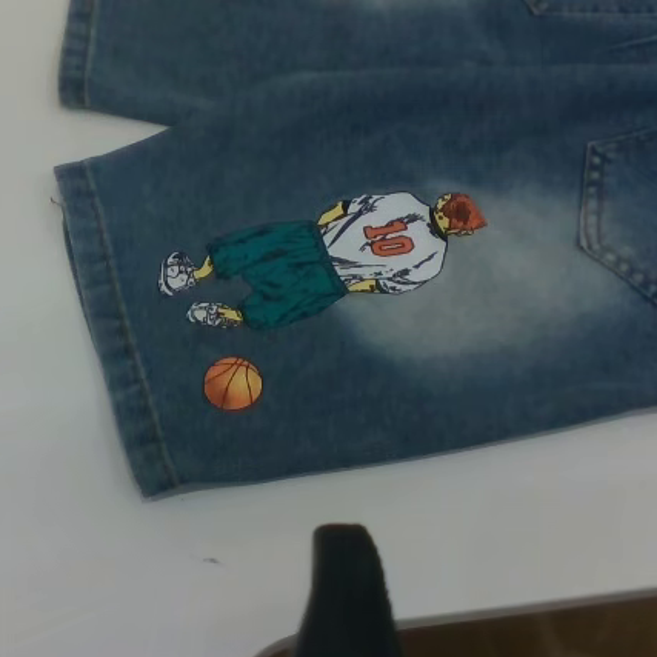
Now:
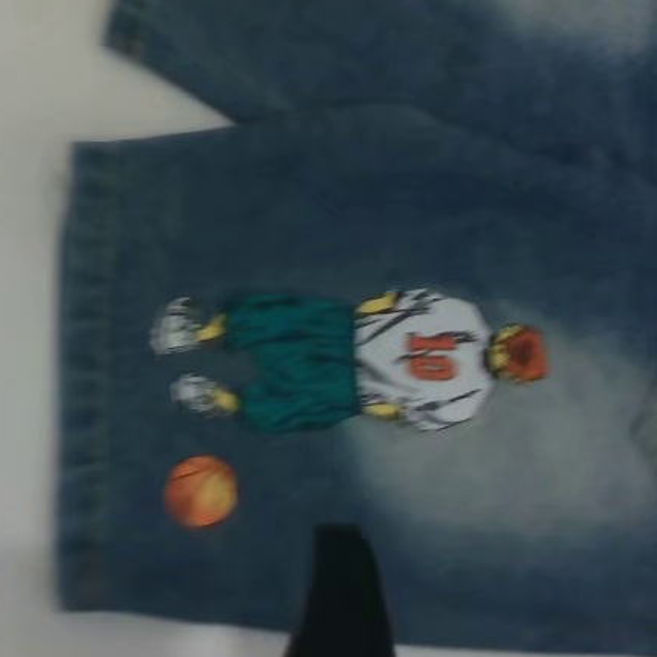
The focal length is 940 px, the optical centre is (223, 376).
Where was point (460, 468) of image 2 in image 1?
[442, 311]
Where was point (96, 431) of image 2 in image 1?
[133, 362]
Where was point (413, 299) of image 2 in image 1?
[359, 203]
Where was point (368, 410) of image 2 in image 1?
[352, 288]
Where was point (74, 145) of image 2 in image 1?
[56, 168]
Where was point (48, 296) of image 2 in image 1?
[66, 281]
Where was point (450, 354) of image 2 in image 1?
[403, 233]
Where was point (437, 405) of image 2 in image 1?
[406, 271]
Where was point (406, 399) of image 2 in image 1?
[380, 273]
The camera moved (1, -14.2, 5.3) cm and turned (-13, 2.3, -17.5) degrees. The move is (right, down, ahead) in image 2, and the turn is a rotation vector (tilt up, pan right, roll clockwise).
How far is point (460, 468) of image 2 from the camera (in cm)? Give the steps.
Same point in image 1: (442, 311)
Lens distortion: small
Corrected for the turn = (442, 311) rotated by (13, -2.3, 17.5) degrees = (452, 161)
Disparity in y = 161 − 468 = -307 px
Pixels from centre = 161 − 376 = -215 px
Depth = (focal length × move down − pixels from centre × move ahead) / disparity = (940 × (-14.2) − (-215) × 5.3) / (-307) = (-13348 − (-1139.5)) / (-307) = -12208.5 / (-307) = 39.8 cm
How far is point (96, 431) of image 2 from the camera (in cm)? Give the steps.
Same point in image 1: (133, 362)
Lens distortion: small
Corrected for the turn = (133, 362) rotated by (13, -2.3, 17.5) degrees = (134, 113)
Disparity in y = 113 − 431 = -318 px
Pixels from centre = 113 − 376 = -263 px
Depth = (focal length × move down − pixels from centre × move ahead) / disparity = (940 × (-14.2) − (-263) × 5.3) / (-318) = (-13348 − (-1393.9)) / (-318) = -11954.1 / (-318) = 37.6 cm
